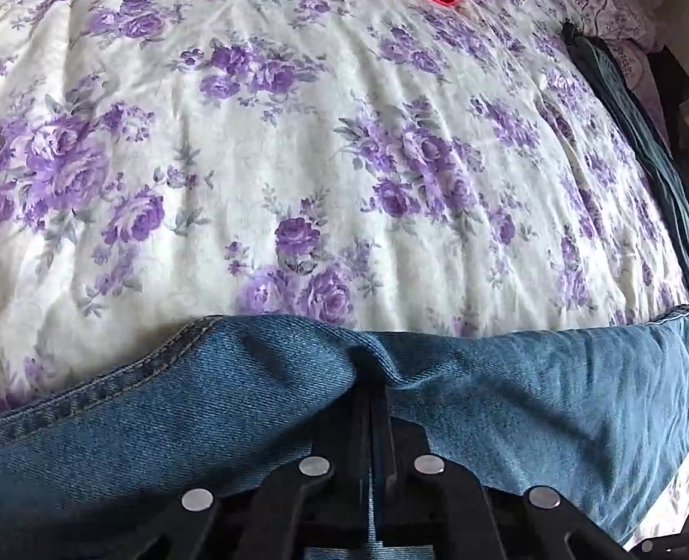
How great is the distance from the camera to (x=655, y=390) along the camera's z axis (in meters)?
0.155

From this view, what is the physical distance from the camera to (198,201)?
0.116 meters

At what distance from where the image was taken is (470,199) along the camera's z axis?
0.538 feet

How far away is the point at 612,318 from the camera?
197mm

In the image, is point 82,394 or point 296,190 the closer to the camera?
point 82,394

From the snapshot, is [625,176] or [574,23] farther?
[574,23]

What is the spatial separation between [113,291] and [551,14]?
2.115 feet

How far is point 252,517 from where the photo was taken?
5.7 cm

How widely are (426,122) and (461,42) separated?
119 mm

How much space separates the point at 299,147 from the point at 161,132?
54mm

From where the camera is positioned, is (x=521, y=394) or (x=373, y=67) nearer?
(x=521, y=394)

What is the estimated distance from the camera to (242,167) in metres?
0.126

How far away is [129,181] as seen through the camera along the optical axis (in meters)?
0.106

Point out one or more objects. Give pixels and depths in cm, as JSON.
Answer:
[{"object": "dark green garment", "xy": [647, 150], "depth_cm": 35.4}, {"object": "jeans", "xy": [545, 389], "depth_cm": 12.0}, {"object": "bedspread", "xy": [247, 150], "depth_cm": 12.9}]

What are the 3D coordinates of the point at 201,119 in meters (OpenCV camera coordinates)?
(-0.055, -0.062, 0.124)

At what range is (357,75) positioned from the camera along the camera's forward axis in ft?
0.538

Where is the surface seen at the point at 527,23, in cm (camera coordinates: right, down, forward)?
(22.0, -32.6, 33.3)

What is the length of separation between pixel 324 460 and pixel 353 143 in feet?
0.402
